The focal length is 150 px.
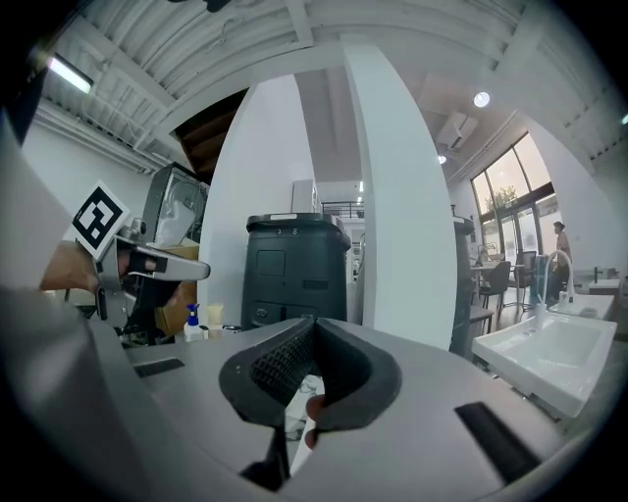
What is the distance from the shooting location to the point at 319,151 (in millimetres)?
4628

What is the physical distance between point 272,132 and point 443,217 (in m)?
1.63

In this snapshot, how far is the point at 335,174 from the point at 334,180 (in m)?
0.46

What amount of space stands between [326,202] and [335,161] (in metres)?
1.71

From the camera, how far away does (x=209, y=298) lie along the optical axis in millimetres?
682

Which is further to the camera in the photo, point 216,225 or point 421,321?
point 216,225

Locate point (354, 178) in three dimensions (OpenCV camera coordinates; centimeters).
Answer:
(169.8, -289.1, 585.1)

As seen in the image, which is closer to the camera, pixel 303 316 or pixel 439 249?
pixel 439 249

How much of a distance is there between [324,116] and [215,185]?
425.3 centimetres

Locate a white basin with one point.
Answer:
[549,358]

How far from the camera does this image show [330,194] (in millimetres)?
6162

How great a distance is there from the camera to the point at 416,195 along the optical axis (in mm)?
313

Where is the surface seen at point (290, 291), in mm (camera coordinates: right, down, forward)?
(-110, 208, 669)

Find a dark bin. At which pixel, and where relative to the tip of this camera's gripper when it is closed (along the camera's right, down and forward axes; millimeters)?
(293,264), offset (-90, 27, 580)

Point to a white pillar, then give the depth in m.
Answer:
[393,196], 0.325 m

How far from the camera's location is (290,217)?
0.66 m

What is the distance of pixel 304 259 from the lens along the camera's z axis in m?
0.69

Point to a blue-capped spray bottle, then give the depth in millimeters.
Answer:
(192, 326), 308 millimeters

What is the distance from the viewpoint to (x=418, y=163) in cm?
31.8

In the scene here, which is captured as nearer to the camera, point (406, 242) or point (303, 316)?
point (406, 242)

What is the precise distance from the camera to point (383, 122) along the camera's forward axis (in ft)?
1.15
